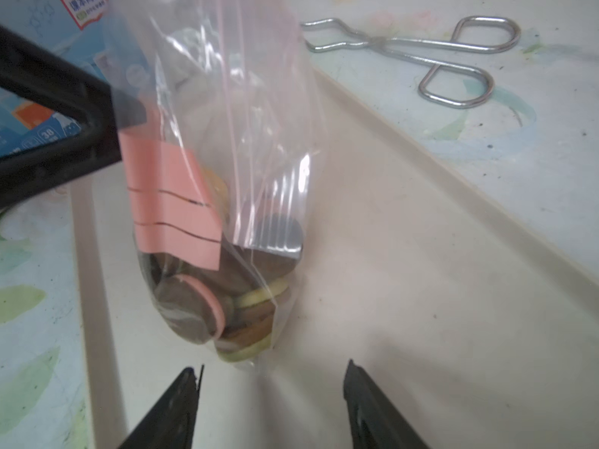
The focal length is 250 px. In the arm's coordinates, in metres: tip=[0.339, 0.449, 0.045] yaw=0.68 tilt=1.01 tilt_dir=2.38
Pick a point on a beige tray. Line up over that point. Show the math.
Beige tray: at (497, 343)
Where the gripper would land: (286, 381)
Gap right in the image ~ 0.094 m
Gap up in the image ~ 0.014 m
Image right, in the arm's axes = (cos(yaw), sin(yaw)) = (cos(0.68), sin(0.68)) = (0.778, 0.629)
Image up, in the arm's axes = (-sin(yaw), cos(yaw)) = (-0.629, 0.778)
Move = gap right * image right + gap up * image up = 0.094 * (0.778, 0.629) + 0.014 * (-0.629, 0.778) = (0.064, 0.070) m
Goal = tip + move = (0.339, 0.449) + (0.064, 0.070) = (0.403, 0.519) m
Distance to move = sqrt(0.064**2 + 0.070**2) = 0.095 m
Lined up to begin with (within 0.02 m)? 0.095 >= 0.02, so no
